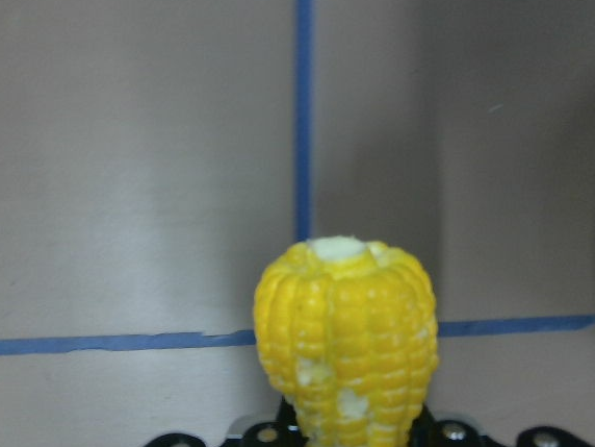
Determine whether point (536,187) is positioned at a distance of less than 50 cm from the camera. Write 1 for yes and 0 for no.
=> 1
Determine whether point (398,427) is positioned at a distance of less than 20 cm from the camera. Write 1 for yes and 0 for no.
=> 1
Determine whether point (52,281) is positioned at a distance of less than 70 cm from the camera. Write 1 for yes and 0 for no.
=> 1
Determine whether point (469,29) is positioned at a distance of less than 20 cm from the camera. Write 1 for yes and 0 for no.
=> 0
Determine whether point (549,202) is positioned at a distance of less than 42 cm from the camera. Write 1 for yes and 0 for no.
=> 1
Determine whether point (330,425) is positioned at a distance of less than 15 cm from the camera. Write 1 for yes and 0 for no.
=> 1
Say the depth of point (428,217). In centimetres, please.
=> The camera is 31.8 cm from point (428,217).
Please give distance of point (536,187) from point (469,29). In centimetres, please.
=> Best guess: 11.0 cm.
